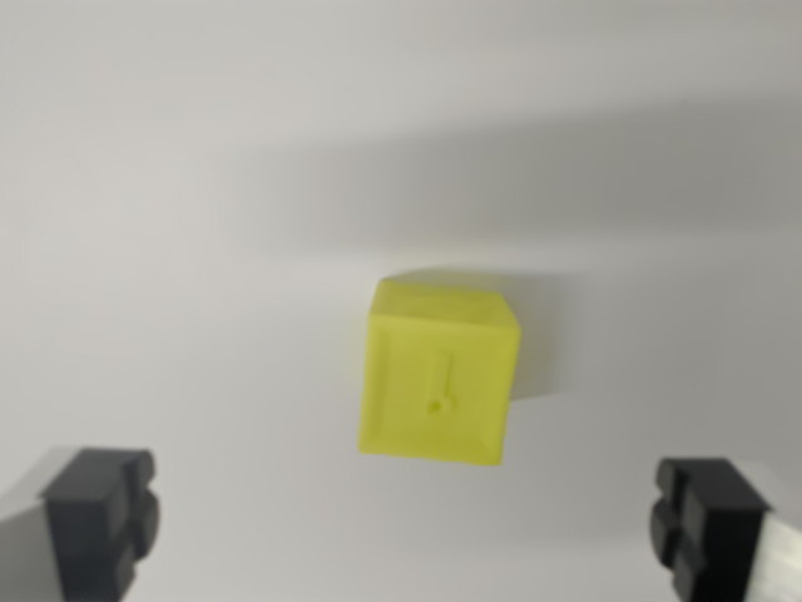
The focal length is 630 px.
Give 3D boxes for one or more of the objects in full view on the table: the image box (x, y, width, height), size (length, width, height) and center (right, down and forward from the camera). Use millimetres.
yellow cube: [360, 280, 160, 184], [56, 53, 50], [14, 25, 253] mm

